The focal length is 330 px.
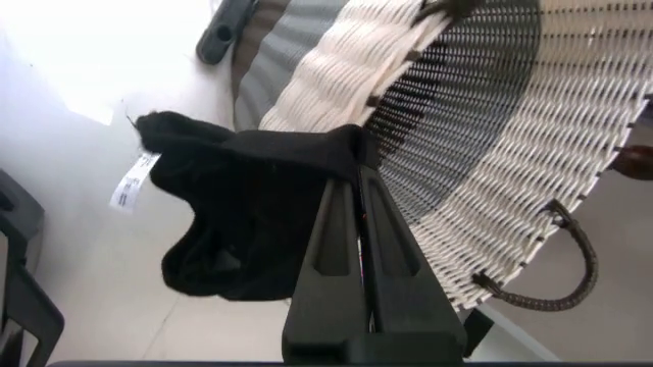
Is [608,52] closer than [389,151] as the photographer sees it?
Yes

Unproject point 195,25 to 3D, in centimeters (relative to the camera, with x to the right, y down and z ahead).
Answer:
(-21.2, -25.8, 53.7)

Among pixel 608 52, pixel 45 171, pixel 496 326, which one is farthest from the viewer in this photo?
pixel 496 326

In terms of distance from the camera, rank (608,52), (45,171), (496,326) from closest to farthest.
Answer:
1. (608,52)
2. (45,171)
3. (496,326)

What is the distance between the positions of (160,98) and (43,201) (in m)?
0.26

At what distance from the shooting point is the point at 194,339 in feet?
2.56

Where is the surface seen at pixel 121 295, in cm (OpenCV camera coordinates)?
(-41.4, 22.6, 66.7)

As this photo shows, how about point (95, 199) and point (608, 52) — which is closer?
point (608, 52)

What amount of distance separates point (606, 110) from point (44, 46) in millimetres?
771

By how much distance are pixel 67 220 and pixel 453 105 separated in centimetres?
70.7

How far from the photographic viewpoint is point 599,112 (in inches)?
16.71

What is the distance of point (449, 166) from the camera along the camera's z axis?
531mm

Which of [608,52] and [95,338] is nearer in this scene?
[608,52]

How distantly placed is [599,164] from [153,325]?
851 mm

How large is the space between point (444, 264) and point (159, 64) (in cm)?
53.0

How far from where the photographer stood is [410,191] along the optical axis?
1.790 ft

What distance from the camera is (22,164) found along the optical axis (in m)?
0.52

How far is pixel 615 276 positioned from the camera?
92.3cm

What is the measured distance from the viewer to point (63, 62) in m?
0.48

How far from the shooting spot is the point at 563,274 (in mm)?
1020

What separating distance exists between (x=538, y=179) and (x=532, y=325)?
0.84 metres

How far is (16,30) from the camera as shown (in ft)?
1.46

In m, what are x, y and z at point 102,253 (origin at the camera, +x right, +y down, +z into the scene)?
(-0.423, 0.132, 0.623)
